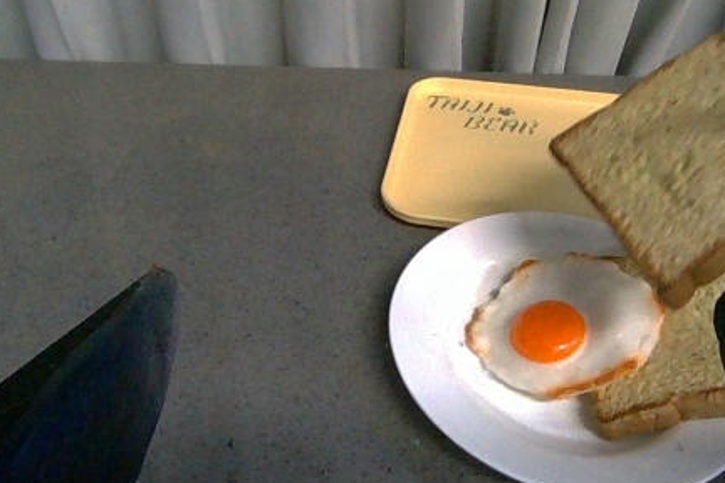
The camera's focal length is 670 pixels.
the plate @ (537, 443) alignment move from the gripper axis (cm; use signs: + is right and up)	+7.0, -22.6
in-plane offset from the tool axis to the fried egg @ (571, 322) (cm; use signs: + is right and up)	+9.8, -20.1
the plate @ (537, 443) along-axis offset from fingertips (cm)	14.0
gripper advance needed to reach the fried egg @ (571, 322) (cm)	19.9
